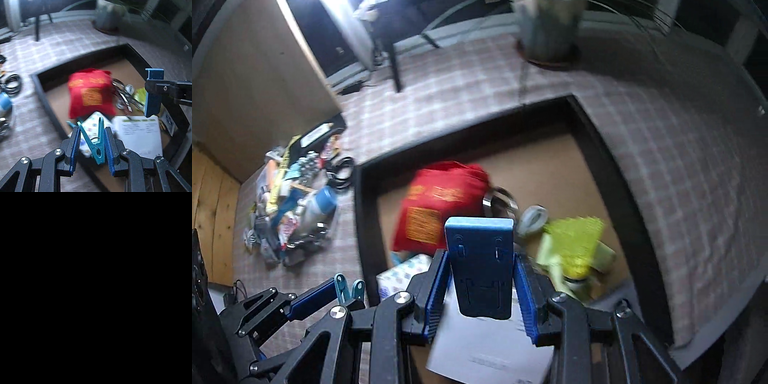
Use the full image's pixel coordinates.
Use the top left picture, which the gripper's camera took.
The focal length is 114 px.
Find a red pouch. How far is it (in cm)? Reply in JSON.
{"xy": [92, 93], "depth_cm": 23.3}
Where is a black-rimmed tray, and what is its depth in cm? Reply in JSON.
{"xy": [44, 95], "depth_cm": 20.8}
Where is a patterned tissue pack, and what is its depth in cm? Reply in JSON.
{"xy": [94, 123], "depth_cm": 20.9}
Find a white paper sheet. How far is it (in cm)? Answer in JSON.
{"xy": [140, 133], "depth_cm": 22.7}
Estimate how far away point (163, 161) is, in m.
0.06
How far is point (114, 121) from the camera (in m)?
0.23
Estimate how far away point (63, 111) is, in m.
0.25
